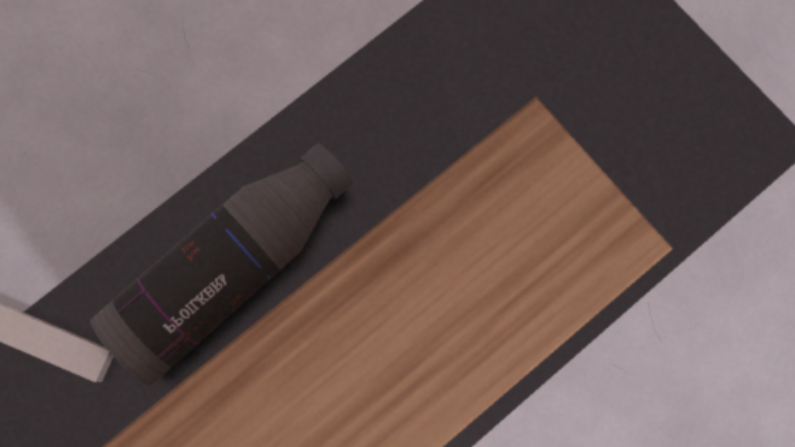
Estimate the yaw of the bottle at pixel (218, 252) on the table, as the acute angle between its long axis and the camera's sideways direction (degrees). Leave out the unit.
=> 43
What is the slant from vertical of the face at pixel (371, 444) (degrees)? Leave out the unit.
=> 90
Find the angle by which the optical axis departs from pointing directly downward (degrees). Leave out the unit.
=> 11
